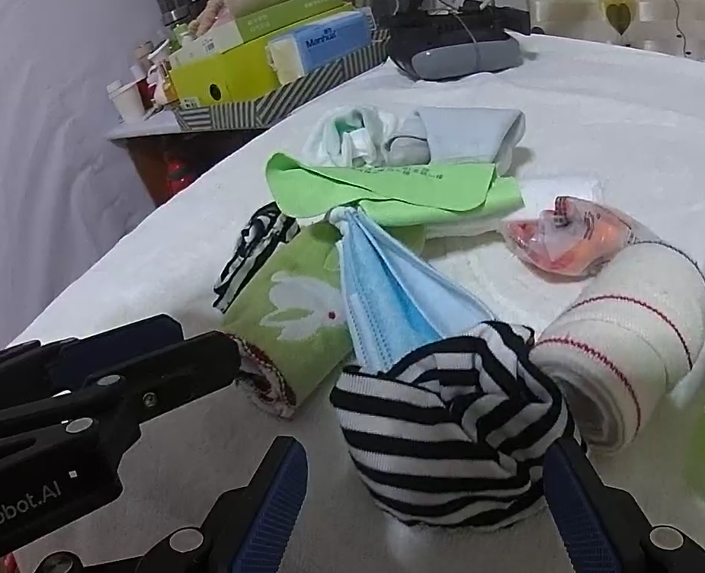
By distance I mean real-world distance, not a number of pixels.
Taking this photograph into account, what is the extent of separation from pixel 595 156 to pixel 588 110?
0.292 ft

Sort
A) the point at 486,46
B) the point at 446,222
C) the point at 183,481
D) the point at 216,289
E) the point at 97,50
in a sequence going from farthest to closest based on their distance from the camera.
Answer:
the point at 97,50 → the point at 486,46 → the point at 216,289 → the point at 446,222 → the point at 183,481

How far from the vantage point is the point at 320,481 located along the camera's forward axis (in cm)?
16.1

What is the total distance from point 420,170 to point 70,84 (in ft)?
3.499

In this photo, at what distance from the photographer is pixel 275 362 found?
0.558 feet

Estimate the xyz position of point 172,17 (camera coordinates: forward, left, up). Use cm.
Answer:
(91.4, 44.0, 63.1)

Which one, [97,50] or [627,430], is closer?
[627,430]

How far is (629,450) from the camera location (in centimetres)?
13.2

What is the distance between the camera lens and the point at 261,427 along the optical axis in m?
0.189

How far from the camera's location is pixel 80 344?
6.18 inches

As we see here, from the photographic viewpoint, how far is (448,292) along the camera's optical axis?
0.159 meters

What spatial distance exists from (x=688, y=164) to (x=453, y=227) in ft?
0.611

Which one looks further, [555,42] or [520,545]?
[555,42]

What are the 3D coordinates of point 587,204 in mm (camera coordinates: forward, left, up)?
(179, -98, 37)

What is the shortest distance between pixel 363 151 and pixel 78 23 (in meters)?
0.999

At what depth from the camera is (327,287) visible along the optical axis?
0.198 metres

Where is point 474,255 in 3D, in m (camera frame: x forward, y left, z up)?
(0.233, -0.061, 0.016)

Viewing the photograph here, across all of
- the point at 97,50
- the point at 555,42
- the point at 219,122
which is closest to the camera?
the point at 555,42

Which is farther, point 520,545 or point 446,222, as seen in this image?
point 446,222

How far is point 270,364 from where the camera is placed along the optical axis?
0.552 ft

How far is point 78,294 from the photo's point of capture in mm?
341

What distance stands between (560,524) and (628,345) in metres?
0.055

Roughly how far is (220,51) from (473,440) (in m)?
0.580
